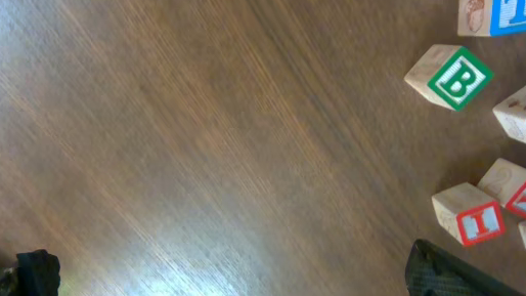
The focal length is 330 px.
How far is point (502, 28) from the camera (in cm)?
20.0
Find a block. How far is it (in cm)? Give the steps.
Pixel: (448, 76)
Endpoints: (424, 54), (473, 97)
Span in pixels = √((473 − 424)² + (97 − 54)²) = 65 px
True span ≈ 4.2 cm
Depth = focal length × true span / span in pixels = 330 × 4.2 / 65 = 21.3 cm
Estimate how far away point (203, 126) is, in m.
0.26
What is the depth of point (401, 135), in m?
0.25
